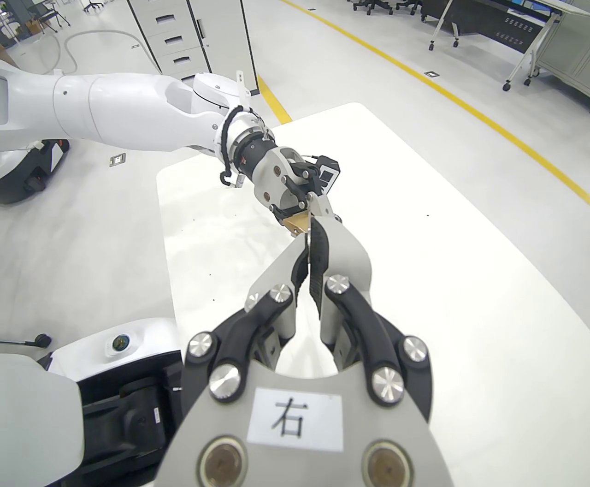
line length the lock @ x=296, y=223 to the white table @ x=415, y=208 - 0.299m
direct distance pixel x=114, y=25–pixel x=123, y=400 - 5.114m
distance pixel x=379, y=48 to pixel x=241, y=282 - 3.638m
the lock @ x=296, y=223 vs the white table @ x=415, y=208 nearer - the lock
pixel x=123, y=400 camera distance - 0.656m
pixel x=120, y=234 camera depth - 1.511m
farther target (pixel x=458, y=407, pixel x=485, y=90) - pixel x=485, y=90
